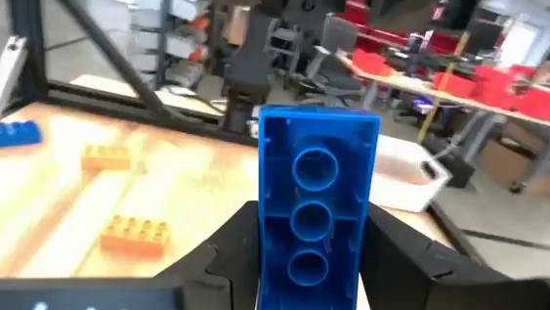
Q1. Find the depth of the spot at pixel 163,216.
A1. The depth is 38.7 centimetres.

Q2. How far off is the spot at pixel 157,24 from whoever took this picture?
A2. The camera is 238.0 centimetres from the spot at pixel 157,24.

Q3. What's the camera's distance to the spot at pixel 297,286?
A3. Roughly 10.0 centimetres.

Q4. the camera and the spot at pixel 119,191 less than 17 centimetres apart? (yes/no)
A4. No

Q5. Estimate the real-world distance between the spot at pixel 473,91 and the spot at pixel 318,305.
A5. Just about 290.7 centimetres.

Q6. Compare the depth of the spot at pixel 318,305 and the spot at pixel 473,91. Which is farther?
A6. That would be the spot at pixel 473,91.

